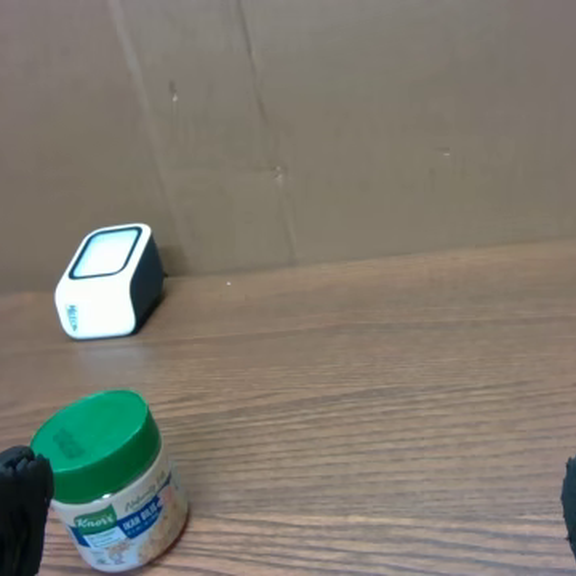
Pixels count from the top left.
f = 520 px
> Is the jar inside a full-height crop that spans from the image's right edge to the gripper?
no
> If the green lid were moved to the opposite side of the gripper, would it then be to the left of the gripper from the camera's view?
no
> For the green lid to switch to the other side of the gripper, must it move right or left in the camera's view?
right
